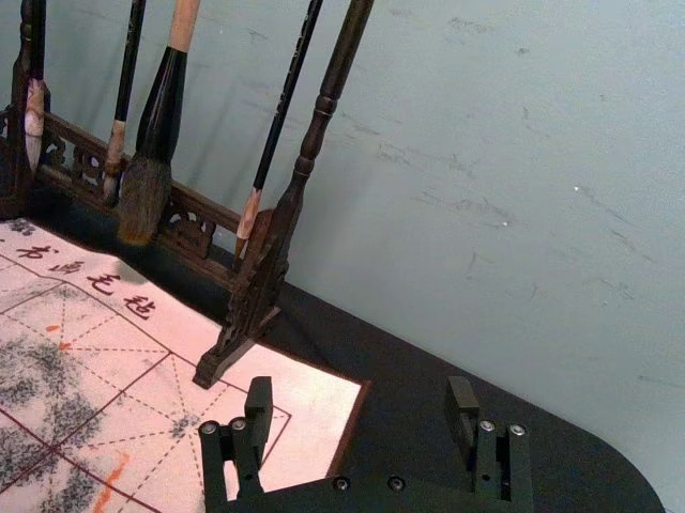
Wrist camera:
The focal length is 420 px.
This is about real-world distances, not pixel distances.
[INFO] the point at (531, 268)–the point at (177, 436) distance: 0.315 meters
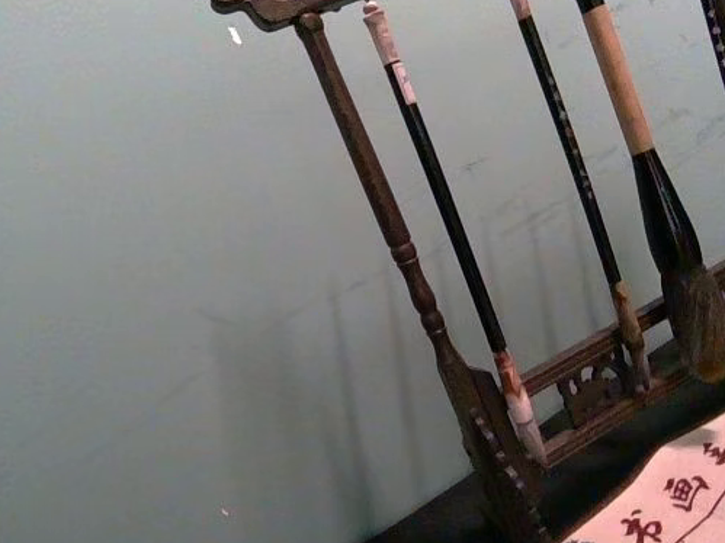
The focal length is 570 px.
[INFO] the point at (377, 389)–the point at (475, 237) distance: 0.111 meters
